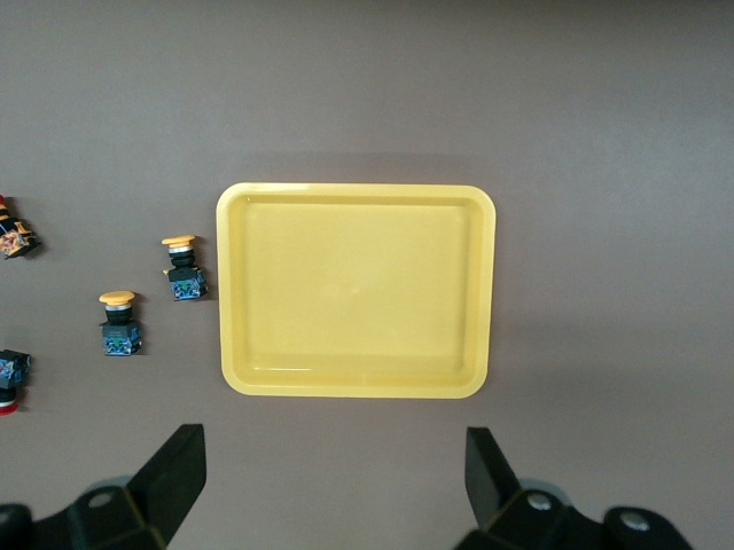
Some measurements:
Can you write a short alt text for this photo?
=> A yellow tray on a grey surface, with small dark patterned objects to its left and black gripper fingers at the bottom edge.
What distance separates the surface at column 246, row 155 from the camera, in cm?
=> 54.9 cm
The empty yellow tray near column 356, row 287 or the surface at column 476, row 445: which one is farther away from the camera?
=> the empty yellow tray near column 356, row 287
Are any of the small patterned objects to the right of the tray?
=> No, none are.
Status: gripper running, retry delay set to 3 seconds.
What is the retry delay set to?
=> The retry delay is set to 3 seconds.
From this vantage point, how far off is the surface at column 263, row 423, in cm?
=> 59.7 cm
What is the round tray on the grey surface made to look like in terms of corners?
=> The tray isn't round; it is a rectangle with rounded corners.
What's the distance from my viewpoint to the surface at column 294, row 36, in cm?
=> 52.8 cm
